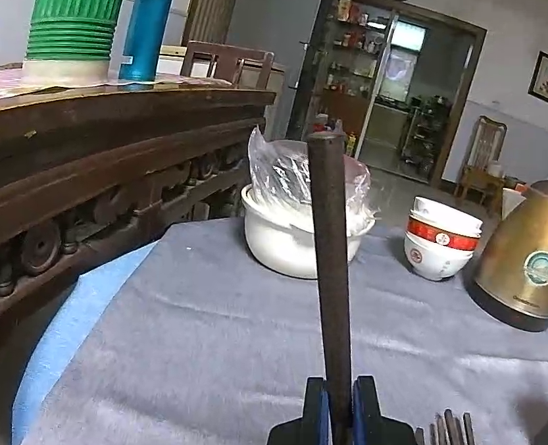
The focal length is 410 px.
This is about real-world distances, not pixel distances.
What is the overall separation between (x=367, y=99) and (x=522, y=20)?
211.6 centimetres

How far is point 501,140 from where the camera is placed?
4024 millimetres

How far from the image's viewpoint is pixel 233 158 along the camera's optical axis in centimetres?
87.1

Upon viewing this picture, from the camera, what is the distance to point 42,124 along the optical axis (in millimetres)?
304

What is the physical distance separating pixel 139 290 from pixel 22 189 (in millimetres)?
171

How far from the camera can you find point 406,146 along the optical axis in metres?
4.81

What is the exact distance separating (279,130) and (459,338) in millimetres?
2562

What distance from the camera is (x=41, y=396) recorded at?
0.26m

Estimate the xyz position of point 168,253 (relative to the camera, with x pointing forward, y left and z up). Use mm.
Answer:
(508, 136, -36)

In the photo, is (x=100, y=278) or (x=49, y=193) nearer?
(x=49, y=193)

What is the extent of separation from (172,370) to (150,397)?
37 millimetres

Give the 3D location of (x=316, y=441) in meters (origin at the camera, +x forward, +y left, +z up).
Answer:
(0.080, -0.008, -0.048)

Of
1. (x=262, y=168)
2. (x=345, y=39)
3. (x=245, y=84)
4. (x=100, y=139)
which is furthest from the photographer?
(x=345, y=39)

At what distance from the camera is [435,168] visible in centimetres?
446.2

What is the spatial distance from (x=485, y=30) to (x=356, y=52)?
5.000 feet

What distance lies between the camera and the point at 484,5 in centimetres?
365.3

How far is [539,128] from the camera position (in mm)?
3899

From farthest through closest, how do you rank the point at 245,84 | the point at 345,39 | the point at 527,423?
the point at 345,39 > the point at 245,84 > the point at 527,423

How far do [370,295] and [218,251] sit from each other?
211 millimetres

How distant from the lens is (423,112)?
4.60 metres

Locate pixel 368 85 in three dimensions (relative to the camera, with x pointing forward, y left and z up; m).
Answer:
(4.446, -1.039, 1.616)

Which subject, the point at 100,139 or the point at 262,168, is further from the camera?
the point at 262,168

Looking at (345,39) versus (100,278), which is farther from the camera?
(345,39)
